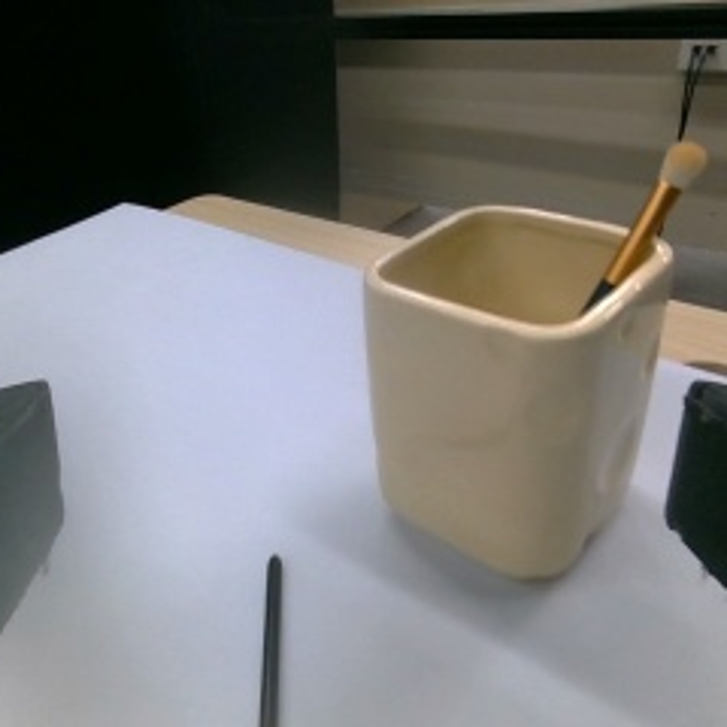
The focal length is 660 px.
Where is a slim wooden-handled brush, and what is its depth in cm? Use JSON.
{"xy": [686, 156], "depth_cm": 20.2}
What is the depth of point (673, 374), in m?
0.328
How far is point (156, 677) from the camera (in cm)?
22.6
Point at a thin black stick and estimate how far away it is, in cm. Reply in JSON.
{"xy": [271, 567], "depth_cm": 25.6}
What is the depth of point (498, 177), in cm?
151.7
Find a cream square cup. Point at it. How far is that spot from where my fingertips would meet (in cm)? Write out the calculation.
Where the fingertips would meet: at (356, 411), depth ~ 11.2 cm
Cream square cup: at (507, 380), depth ~ 18.9 cm
Ahead = object depth - fingertip depth = 18.9 - 11.2 = 7.7 cm
Right of the fingertips ~ 5.0 cm
Down from the fingertips ~ -0.3 cm
Distance = sqrt(ahead**2 + right**2 + down**2) = sqrt(7.7**2 + 5.0**2 + (-0.3)**2) = 9.2 cm
